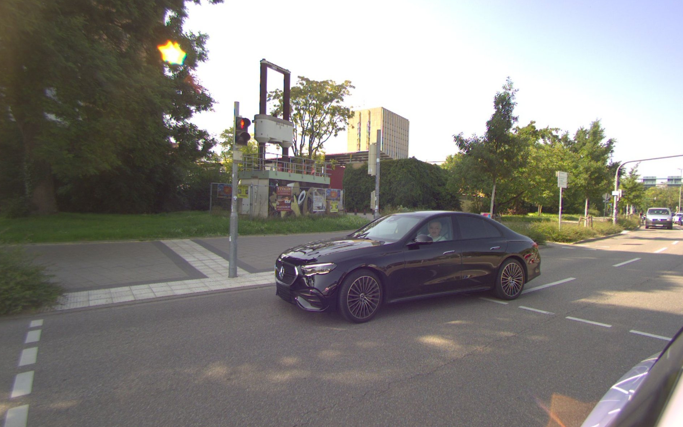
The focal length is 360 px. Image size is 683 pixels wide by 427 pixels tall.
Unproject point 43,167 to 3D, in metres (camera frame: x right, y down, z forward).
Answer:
(-12.21, -1.82, 14.45)

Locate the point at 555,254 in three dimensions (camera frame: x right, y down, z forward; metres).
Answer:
(7.18, 1.32, 12.13)

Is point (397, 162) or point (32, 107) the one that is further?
point (397, 162)

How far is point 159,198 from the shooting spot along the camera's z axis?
2226 centimetres

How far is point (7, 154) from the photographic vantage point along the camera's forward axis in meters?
19.7

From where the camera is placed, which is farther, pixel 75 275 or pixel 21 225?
pixel 21 225

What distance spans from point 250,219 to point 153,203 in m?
10.00

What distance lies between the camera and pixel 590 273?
28.4 feet

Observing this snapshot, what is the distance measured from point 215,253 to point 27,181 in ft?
34.9

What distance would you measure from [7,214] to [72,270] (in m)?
9.91

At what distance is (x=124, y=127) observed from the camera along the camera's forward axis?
11355 millimetres

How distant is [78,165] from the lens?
36.3ft

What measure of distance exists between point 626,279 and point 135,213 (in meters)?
22.1

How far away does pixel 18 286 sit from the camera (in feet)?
15.5

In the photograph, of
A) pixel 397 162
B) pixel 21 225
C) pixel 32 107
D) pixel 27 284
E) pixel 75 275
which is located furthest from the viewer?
pixel 397 162

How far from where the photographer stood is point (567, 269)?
8.99 meters

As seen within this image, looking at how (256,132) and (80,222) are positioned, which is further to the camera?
(256,132)

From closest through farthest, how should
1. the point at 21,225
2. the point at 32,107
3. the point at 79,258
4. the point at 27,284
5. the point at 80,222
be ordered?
the point at 27,284
the point at 79,258
the point at 32,107
the point at 21,225
the point at 80,222

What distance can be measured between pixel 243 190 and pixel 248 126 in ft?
33.9

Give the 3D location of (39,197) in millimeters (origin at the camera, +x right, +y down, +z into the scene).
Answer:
(-12330, -651, 14416)

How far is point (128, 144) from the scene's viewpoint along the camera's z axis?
11998 millimetres

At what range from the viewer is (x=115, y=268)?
7571mm

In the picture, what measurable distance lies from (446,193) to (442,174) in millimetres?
3399
